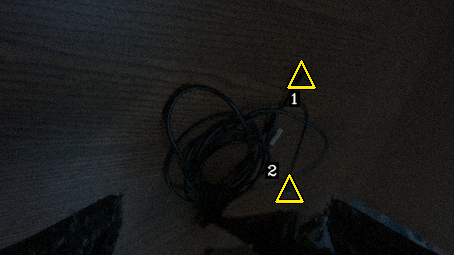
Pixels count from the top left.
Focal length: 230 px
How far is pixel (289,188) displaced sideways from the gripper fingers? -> Right by 12.4 cm.
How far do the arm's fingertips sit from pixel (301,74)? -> 27.8 cm.
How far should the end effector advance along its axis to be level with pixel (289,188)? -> 29.0 cm.
